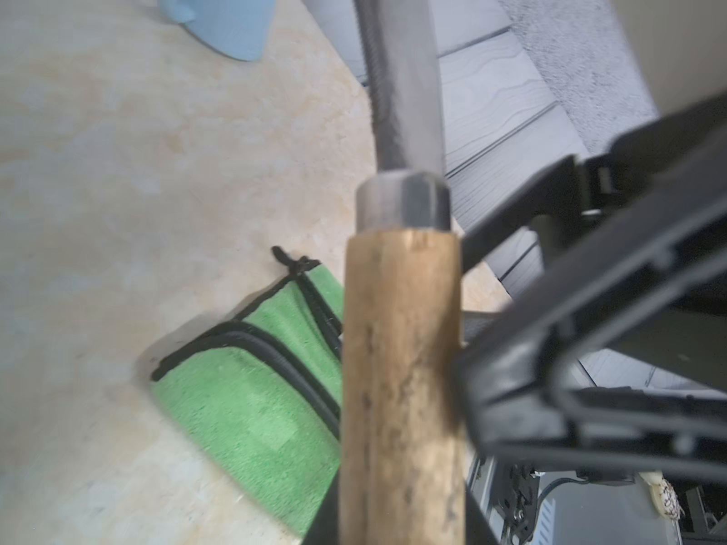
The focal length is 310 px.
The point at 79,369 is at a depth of 18.6 centimeters.
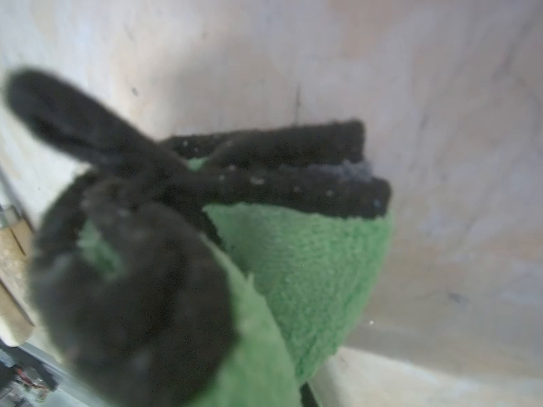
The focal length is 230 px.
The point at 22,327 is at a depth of 23.6 centimeters.
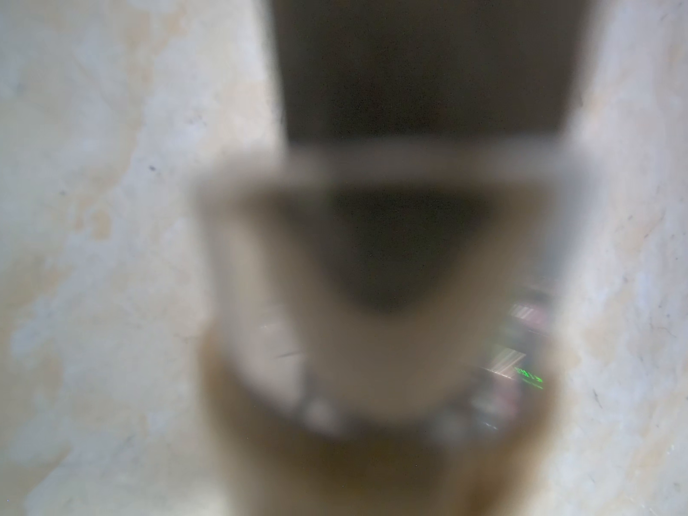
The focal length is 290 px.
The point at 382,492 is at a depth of 6.4 centimeters.
